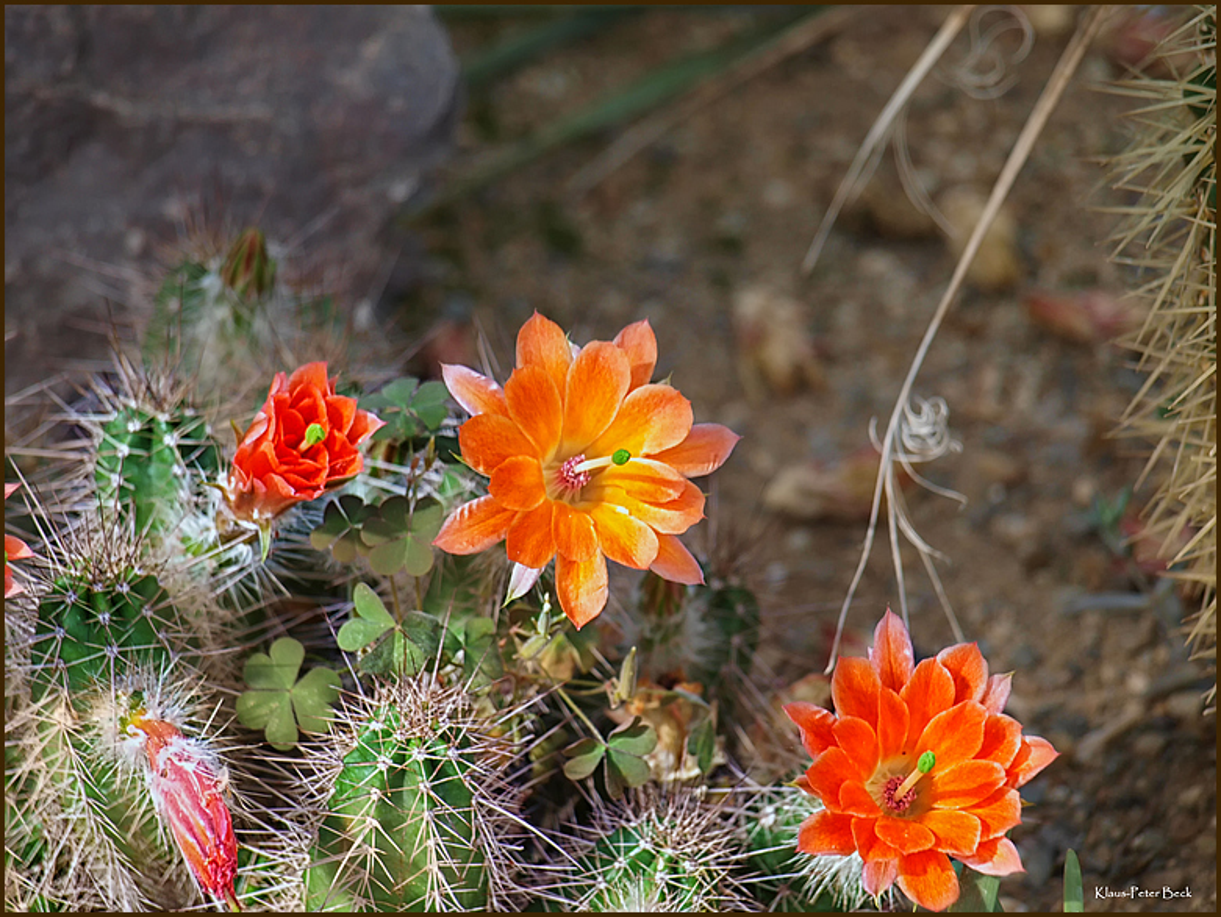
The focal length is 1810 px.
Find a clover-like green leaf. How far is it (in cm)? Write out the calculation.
Pixel: (285, 694)
Opposite edges: (283, 638), (288, 749)
Size in pixels = √((288 − 283)² + (749 − 638)²) = 111 px
Real size ≈ 2.2 cm
Depth = focal length × real size / size in pixels = 1810 × 2.2 / 111 = 35.9 cm
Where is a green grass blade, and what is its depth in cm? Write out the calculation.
Pixel: (615, 110)
Opposite edges: (408, 216), (818, 7)
Size in pixels = √((818 − 408)² + (216 − 7)²) = 460 px
Real size ≈ 15.0 cm
Depth = focal length × real size / size in pixels = 1810 × 15.0 / 460 = 59.0 cm
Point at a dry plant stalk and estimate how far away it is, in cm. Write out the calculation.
Pixel: (943, 306)
Opposite edges: (830, 667), (1098, 7)
Size in pixels = √((1098 − 830)² + (667 − 7)²) = 712 px
Real size ≈ 16.3 cm
Depth = focal length × real size / size in pixels = 1810 × 16.3 / 712 = 41.4 cm
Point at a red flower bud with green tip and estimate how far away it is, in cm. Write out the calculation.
Pixel: (297, 446)
Opposite edges: (236, 516), (340, 396)
Size in pixels = √((340 − 236)² + (516 − 396)²) = 159 px
Real size ≈ 3.0 cm
Depth = focal length × real size / size in pixels = 1810 × 3.0 / 159 = 34.2 cm
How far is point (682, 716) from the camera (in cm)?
36.8
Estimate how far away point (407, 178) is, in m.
0.533
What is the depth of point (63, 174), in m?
0.490
